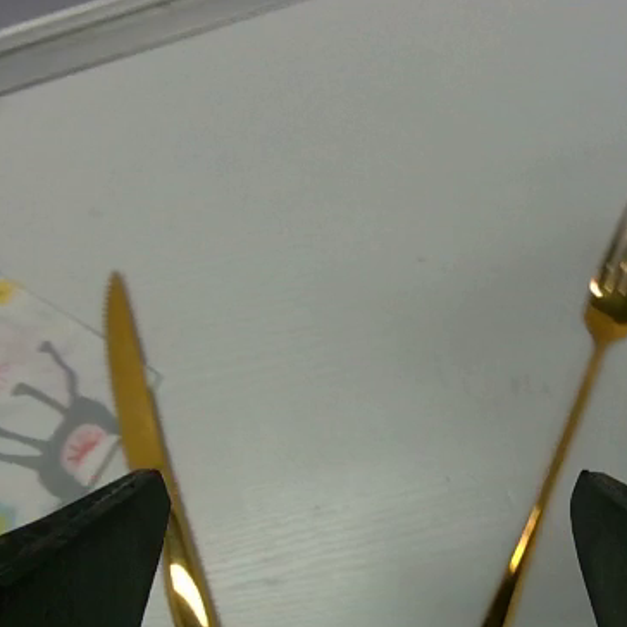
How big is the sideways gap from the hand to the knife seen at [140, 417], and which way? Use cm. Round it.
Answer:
Left: 11 cm
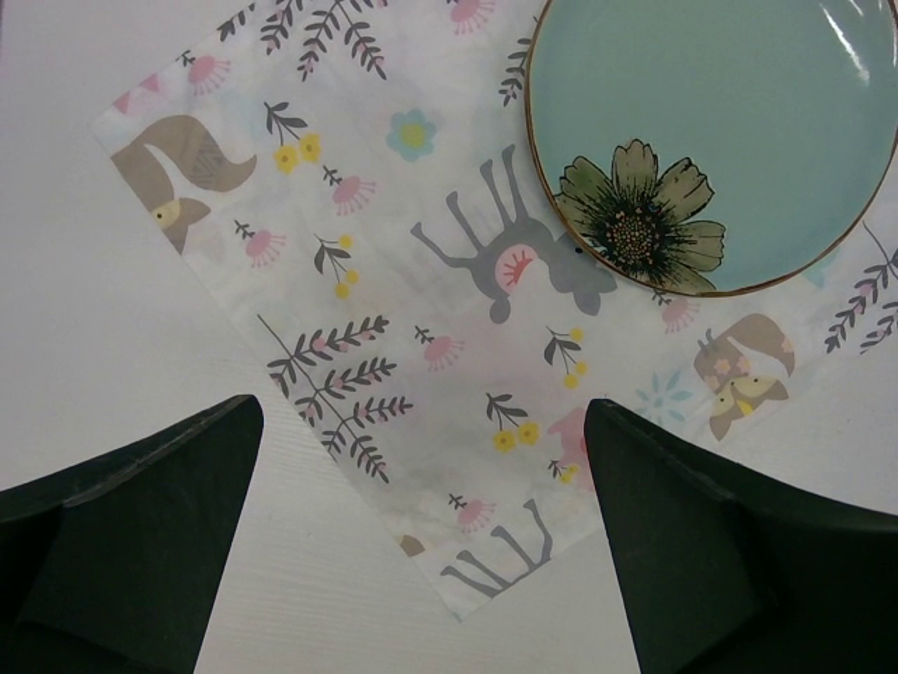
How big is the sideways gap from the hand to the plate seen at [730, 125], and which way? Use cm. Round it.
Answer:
Right: 16 cm
